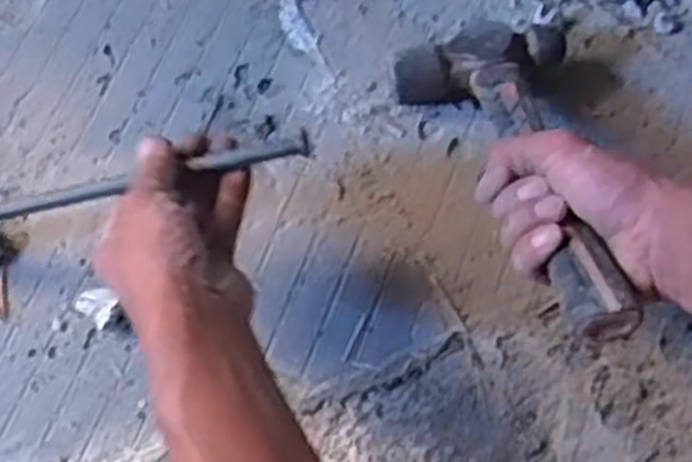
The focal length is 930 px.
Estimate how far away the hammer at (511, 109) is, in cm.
55.6
